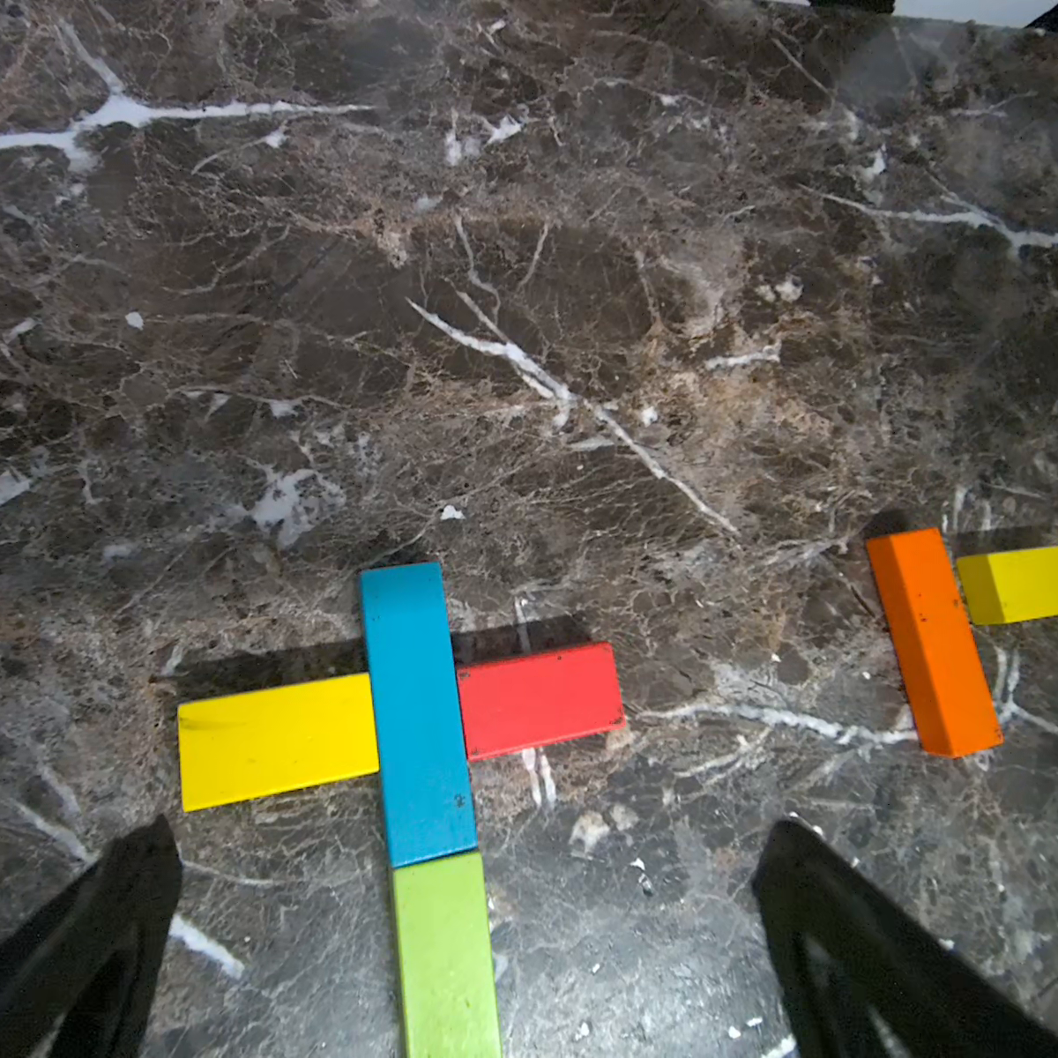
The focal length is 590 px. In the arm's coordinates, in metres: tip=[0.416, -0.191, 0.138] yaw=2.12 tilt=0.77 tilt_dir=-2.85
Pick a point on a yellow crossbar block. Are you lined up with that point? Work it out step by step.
Yellow crossbar block: pixel (262, 743)
Going straight down, the gripper lands at: (380, 768)
Gap right in the picture ≈ -0.037 m
Gap up in the picture ≈ 0.008 m
Picture right, in the arm's axes = (cos(yaw), sin(yaw)) = (cos(2.12), sin(2.12)) = (-0.522, 0.853)
Picture up, in the arm's axes = (-sin(yaw), cos(yaw)) = (-0.853, -0.522)
Move = gap right × picture right + gap up × picture up = -0.037 × (-0.522, 0.853) + 0.008 × (-0.853, -0.522) = (0.012, -0.036) m
Goal = tip + move = (0.416, -0.191) + (0.012, -0.036) = (0.428, -0.227) m
Length of the move = √(0.012² + (-0.036)²) = 0.038 m
Lined up (within 0.02 m)? 0.038 ≥ 0.02, so no
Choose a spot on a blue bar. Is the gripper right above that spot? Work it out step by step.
Blue bar: pixel (414, 681)
Going straight down, the gripper lands at: (380, 768)
Gap right in the picture ≈ 0.010 m
Gap up in the picture ≈ 0.026 m
Picture right, in the arm's axes = (cos(yaw), sin(yaw)) = (cos(2.12), sin(2.12)) = (-0.522, 0.853)
Picture up, in the arm's axes = (-sin(yaw), cos(yaw)) = (-0.853, -0.522)
Move = gap right × picture right + gap up × picture up = 0.010 × (-0.522, 0.853) + 0.026 × (-0.853, -0.522) = (-0.027, -0.005) m
Goal = tip + move = (0.416, -0.191) + (-0.027, -0.005) = (0.389, -0.196) m
Length of the move = √((-0.027)² + (-0.005)²) = 0.027 m
Lined up (within 0.02 m)? 0.027 ≥ 0.02, so no
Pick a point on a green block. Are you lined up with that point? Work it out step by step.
Green block: pixel (438, 890)
Going straight down, the gripper lands at: (380, 768)
Gap right in the picture ≈ 0.020 m
Gap up in the picture ≈ -0.034 m
Picture right, in the arm's axes = (cos(yaw), sin(yaw)) = (cos(2.12), sin(2.12)) = (-0.522, 0.853)
Picture up, in the arm's axes = (-sin(yaw), cos(yaw)) = (-0.853, -0.522)
Move = gap right × picture right + gap up × picture up = 0.020 × (-0.522, 0.853) + (-0.034) × (-0.853, -0.522) = (0.019, 0.035) m
Goal = tip + move = (0.416, -0.191) + (0.019, 0.035) = (0.435, -0.156) m
Length of the move = √(0.019² + 0.035²) = 0.040 m
Lined up (within 0.02 m)? 0.040 ≥ 0.02, so no
